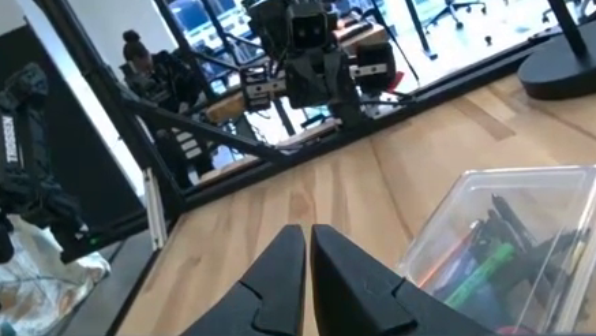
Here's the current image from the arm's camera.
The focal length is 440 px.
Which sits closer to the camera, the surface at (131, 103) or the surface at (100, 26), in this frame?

the surface at (131, 103)

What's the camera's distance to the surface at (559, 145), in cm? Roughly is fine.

49cm

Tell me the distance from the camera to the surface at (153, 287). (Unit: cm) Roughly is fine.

61cm

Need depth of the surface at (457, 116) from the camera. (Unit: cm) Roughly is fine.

68cm

